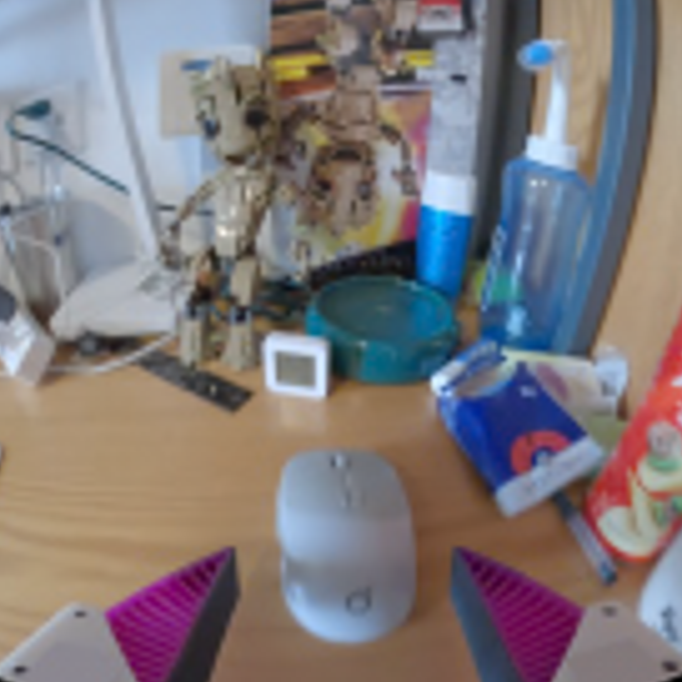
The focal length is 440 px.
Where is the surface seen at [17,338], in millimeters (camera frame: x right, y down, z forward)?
(-268, -10, 291)

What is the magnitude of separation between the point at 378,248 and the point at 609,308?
21.9 cm

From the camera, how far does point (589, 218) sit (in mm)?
279

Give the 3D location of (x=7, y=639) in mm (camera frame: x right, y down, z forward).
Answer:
(-175, 148, 131)

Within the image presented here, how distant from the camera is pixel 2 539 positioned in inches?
7.24

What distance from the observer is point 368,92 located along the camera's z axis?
1.093ft

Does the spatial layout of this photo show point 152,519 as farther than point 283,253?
No

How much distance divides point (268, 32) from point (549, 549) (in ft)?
1.383

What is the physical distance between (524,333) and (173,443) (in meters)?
0.279

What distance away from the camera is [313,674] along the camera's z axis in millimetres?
149

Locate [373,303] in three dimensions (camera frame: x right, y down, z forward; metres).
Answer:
(0.027, -0.032, 0.364)

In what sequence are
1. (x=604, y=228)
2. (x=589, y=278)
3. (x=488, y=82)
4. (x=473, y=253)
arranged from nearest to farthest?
1. (x=604, y=228)
2. (x=589, y=278)
3. (x=488, y=82)
4. (x=473, y=253)

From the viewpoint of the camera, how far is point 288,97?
32.9 centimetres

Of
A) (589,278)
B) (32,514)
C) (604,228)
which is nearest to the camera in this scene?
(32,514)

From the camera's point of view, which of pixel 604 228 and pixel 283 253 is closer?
pixel 604 228

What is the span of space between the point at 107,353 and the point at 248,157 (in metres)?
0.198

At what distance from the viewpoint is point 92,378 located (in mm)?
317

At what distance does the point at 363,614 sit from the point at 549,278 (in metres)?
0.270

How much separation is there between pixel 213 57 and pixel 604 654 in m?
0.442

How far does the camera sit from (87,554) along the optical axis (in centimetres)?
18.9

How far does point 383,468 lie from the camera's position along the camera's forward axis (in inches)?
8.71

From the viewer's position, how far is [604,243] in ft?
0.895

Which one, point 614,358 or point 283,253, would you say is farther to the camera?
point 283,253
